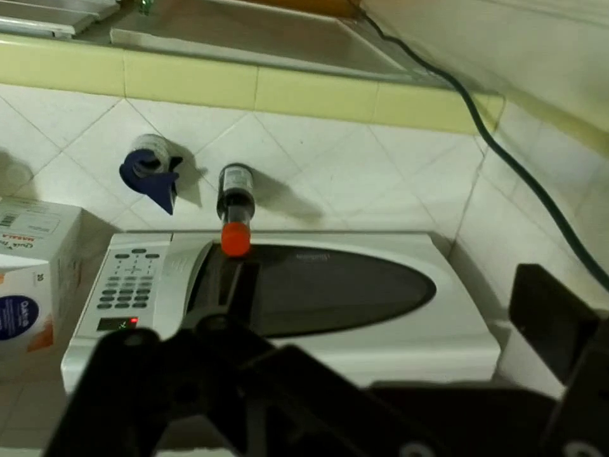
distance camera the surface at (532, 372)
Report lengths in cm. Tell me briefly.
It's roughly 54.8 centimetres from the lens.
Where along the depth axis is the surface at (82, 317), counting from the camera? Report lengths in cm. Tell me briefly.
It's about 48.9 centimetres away.
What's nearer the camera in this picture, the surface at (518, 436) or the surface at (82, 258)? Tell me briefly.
It's the surface at (518, 436).
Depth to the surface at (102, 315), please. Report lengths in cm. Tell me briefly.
Roughly 49.3 centimetres from the viewpoint.
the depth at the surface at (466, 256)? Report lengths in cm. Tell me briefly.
Depth: 72.8 centimetres.
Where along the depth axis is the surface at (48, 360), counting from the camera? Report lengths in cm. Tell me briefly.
Somewhere near 59.4 centimetres.
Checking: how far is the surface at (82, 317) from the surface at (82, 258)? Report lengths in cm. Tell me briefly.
I'd say 20.4 centimetres.
